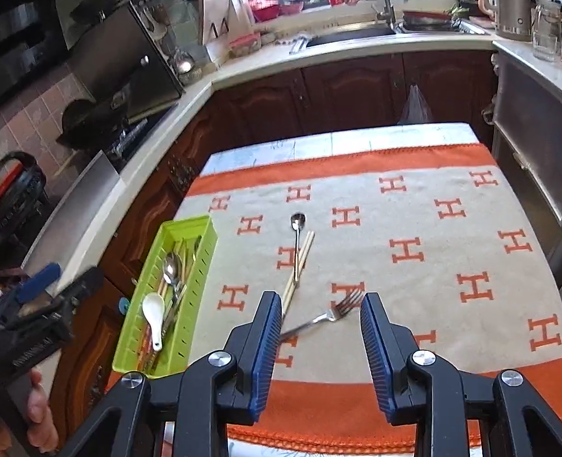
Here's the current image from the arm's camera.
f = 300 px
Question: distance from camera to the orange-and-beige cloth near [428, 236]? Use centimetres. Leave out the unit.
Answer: 41.1

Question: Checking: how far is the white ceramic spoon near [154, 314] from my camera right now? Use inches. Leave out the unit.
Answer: 17.9

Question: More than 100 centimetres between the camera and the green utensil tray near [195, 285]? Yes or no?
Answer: no

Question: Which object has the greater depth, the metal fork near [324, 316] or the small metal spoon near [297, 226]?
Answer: small metal spoon

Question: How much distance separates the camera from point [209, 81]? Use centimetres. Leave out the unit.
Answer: 107.4

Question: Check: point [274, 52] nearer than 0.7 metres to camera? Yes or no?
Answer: no

